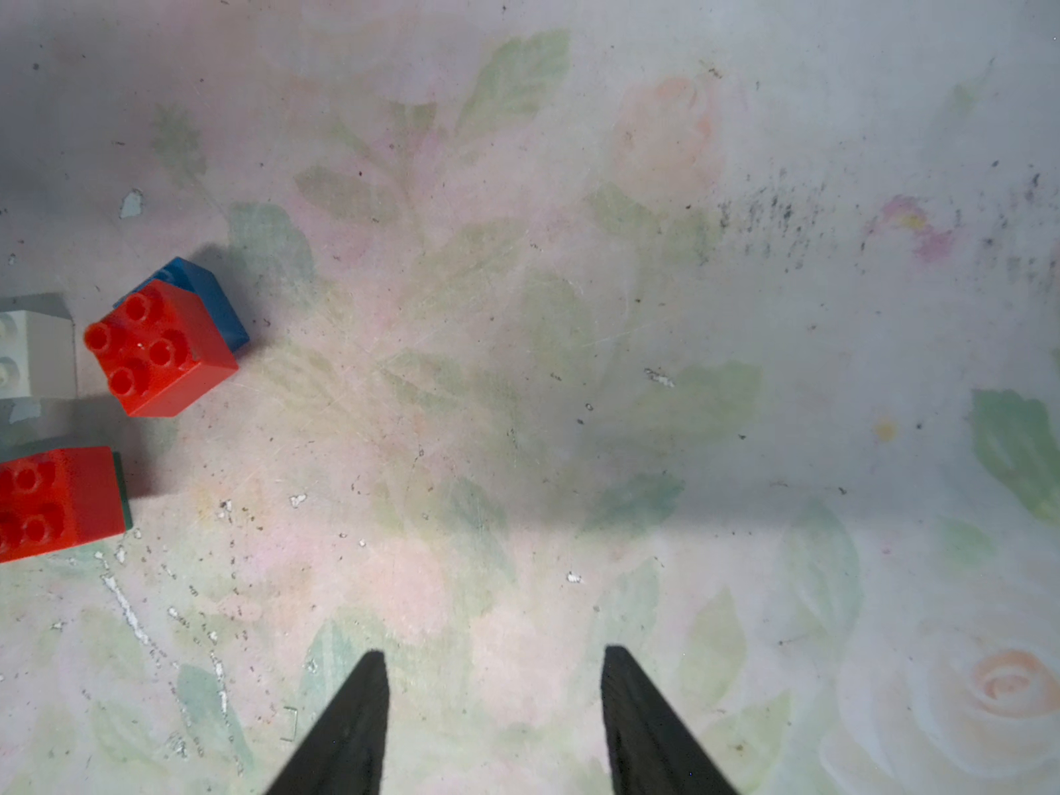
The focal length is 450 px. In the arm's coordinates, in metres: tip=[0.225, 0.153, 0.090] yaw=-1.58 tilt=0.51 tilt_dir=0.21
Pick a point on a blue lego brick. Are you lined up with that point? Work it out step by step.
Blue lego brick: pixel (184, 274)
Spot straight below the gripper: (507, 554)
Error right in the image: about -0.122 m
Error up in the image: about 0.098 m
Image right, in the arm's axes = (cos(yaw), sin(yaw)) = (cos(-1.58), sin(-1.58)) = (-0.009, -1.000)
Image up, in the arm's axes = (-sin(yaw), cos(yaw)) = (1.000, -0.009)
Move = error right * image right + error up * image up = -0.122 * (-0.009, -1.000) + 0.098 * (1.000, -0.009) = (0.099, 0.121) m
Goal = tip + move = (0.225, 0.153) + (0.099, 0.121) = (0.324, 0.274) m
Length of the move = sqrt(0.099^2 + 0.121^2) = 0.156 m
Lined up (within 0.02 m)? 0.156 >= 0.02, so no
